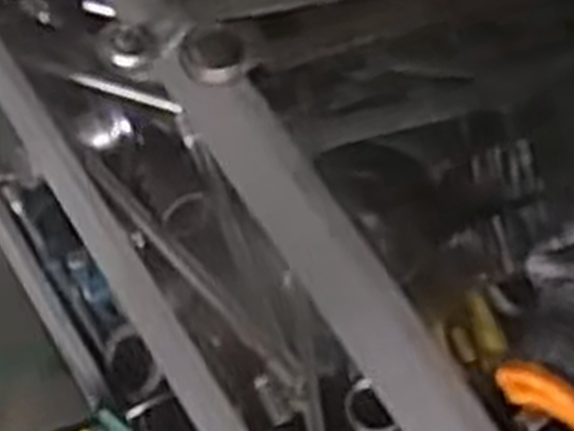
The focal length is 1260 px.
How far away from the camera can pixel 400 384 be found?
1.805 feet

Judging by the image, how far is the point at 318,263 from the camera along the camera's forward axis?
561mm

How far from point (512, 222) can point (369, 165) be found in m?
0.102

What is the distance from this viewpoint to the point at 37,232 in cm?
123.2

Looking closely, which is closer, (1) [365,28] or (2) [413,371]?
(2) [413,371]

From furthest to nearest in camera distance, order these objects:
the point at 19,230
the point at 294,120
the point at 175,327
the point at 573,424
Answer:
the point at 19,230 > the point at 175,327 > the point at 294,120 > the point at 573,424

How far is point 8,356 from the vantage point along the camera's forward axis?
1277 millimetres

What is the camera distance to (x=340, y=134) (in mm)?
636

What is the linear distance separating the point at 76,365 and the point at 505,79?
68.7cm

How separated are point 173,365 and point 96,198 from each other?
0.142 m

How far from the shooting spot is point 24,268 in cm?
125.0

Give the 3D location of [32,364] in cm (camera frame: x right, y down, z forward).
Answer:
(-25.9, 15.1, 126.8)

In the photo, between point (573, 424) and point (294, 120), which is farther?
point (294, 120)

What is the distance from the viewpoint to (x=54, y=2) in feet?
3.322

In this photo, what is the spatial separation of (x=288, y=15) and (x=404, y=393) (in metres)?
0.202

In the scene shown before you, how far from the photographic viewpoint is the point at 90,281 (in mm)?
1218

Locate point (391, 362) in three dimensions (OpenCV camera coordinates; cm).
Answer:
(4.5, 6.4, 55.2)

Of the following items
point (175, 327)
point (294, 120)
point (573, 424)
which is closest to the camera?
point (573, 424)

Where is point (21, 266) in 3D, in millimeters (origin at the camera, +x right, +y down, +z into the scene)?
(-267, 52, 1252)

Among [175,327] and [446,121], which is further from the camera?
[175,327]

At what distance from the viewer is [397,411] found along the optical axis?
55.4 cm

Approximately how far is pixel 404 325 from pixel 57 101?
19.84 inches

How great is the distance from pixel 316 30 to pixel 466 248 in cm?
14.3
